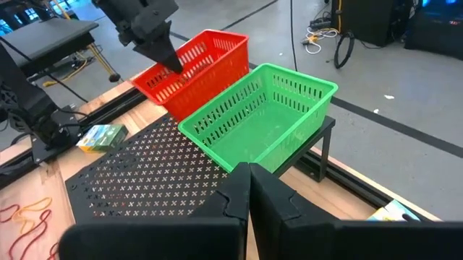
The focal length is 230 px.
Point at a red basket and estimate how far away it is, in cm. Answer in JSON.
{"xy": [189, 93], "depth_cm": 31.4}
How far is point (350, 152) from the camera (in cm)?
138.2
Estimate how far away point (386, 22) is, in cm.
191.5
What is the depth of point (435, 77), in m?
1.655
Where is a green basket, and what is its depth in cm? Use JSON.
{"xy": [255, 123], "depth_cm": 32.2}
